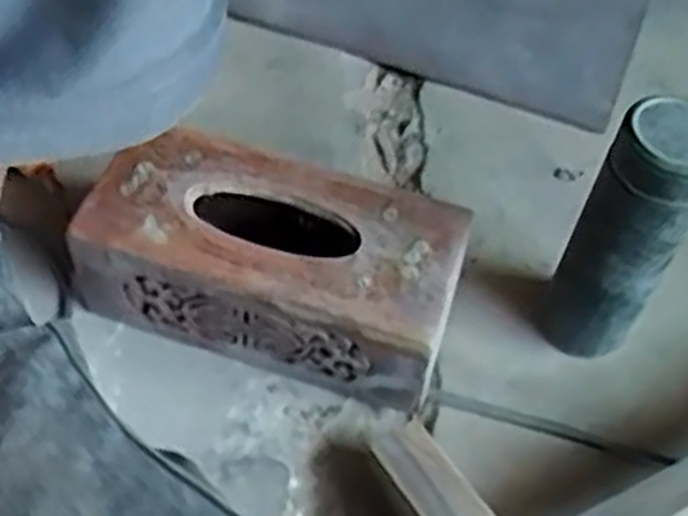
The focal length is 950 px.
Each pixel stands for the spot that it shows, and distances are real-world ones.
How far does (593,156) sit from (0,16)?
68.5cm

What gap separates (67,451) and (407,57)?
0.714 meters

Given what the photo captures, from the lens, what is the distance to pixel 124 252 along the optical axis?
0.649m

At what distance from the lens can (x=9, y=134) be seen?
0.242 meters

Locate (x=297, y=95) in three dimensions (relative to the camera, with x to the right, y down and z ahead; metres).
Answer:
(-0.043, -0.151, 0.877)

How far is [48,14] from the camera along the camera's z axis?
23.6 cm

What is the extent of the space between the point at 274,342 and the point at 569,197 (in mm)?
313

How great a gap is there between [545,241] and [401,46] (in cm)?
24.6

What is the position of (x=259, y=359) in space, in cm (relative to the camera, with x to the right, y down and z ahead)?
(-6.2, 7.5, 70.0)

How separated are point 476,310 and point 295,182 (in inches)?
7.25

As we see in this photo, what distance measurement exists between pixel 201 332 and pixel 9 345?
40.1cm

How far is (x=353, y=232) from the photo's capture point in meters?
0.665

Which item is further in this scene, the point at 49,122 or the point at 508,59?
the point at 508,59

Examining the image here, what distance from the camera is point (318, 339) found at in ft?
2.140

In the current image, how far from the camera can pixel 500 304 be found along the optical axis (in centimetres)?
76.0

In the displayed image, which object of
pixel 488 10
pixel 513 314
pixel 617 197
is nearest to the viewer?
pixel 617 197

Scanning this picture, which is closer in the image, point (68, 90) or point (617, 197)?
point (68, 90)

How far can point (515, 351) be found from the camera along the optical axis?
73.7 cm

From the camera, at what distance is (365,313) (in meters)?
0.624

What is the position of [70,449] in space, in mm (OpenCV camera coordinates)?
(-71, 50, 249)

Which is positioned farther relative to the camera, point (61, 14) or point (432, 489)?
point (432, 489)

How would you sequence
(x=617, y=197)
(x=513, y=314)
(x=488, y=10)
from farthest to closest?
(x=488, y=10) > (x=513, y=314) > (x=617, y=197)

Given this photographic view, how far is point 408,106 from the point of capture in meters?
0.896
